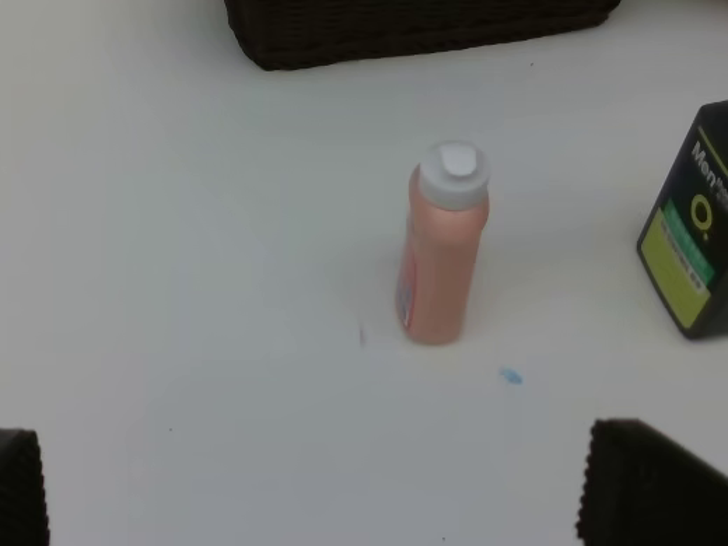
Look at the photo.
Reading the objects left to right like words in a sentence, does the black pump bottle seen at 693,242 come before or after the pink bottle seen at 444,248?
after
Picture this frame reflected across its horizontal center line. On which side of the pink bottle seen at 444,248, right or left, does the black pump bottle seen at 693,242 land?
right
